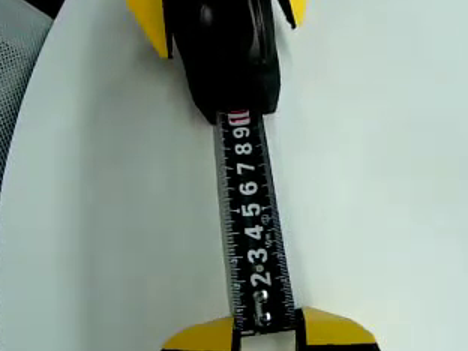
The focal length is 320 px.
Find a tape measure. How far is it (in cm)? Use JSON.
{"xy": [258, 279], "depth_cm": 11.8}
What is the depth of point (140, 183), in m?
0.156
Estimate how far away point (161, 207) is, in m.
0.150
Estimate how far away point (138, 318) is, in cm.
12.9
